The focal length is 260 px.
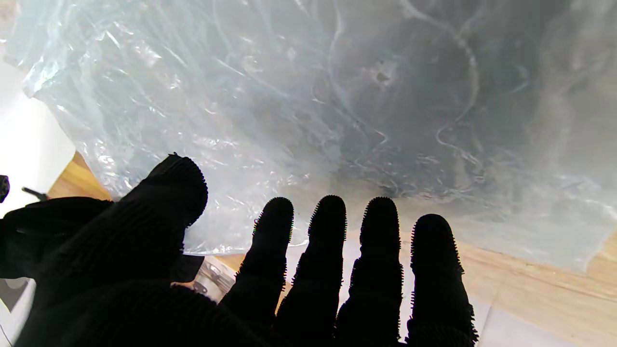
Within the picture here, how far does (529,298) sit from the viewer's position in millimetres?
214

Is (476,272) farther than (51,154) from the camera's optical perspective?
No

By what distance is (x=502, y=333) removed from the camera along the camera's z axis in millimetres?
329

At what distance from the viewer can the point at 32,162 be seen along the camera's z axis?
2.656 ft

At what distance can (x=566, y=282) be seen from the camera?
0.490 ft

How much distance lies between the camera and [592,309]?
16.5cm

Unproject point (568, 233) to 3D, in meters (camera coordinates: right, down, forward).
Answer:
(0.115, 0.022, 0.111)

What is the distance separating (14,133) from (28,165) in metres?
0.119

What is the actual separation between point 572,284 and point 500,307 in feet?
0.663

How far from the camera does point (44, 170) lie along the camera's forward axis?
847 mm

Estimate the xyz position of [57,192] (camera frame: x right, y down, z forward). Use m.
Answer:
(-0.810, 0.033, 0.862)

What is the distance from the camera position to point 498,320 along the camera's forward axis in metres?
0.337

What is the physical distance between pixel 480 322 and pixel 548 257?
27.5 cm

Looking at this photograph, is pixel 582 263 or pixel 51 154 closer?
pixel 582 263

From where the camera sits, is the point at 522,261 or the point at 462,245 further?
the point at 462,245

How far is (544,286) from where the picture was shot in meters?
0.174

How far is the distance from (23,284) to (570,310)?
3.951ft

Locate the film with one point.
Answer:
(337, 97)
